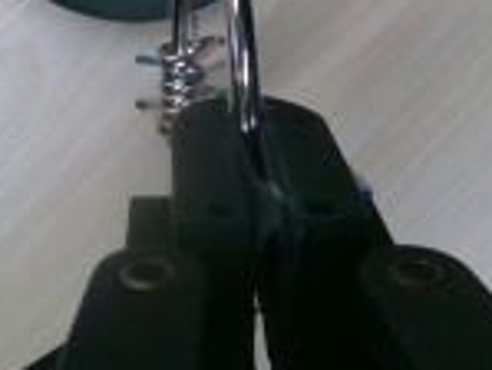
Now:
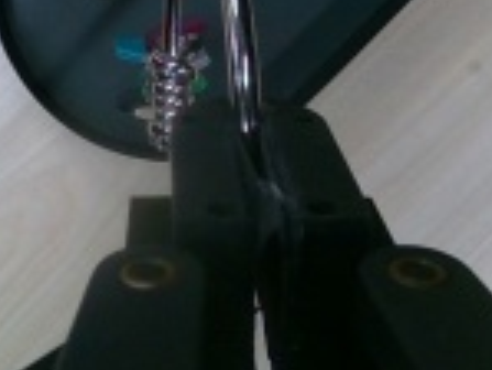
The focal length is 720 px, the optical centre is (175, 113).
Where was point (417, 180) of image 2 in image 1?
[386, 54]
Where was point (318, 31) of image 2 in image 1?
out of view
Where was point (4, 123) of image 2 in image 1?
out of view
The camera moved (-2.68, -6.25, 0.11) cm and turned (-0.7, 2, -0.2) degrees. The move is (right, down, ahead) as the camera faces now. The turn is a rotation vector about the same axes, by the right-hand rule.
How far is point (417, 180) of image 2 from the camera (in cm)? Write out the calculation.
In image 1: (386, 54)
Lens distortion: small
Corrected for the turn = (386, 54) rotated by (0.7, -2, 0.2) degrees = (359, 46)
Parallax in y = 46 - 180 = -134 px
Pixels from centre = 46 - 113 = -67 px
Depth = (focal length * move down - pixels from centre * move ahead) / parallax = (720 * (-6.25) - (-67) * 0.11) / (-134) = (-4500 - (-7.37)) / (-134) = -4492.63 / (-134) = 33.5 cm
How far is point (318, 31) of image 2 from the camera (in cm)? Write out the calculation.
In image 1: out of view, so can't triangulate
Depth: about 32.5 cm
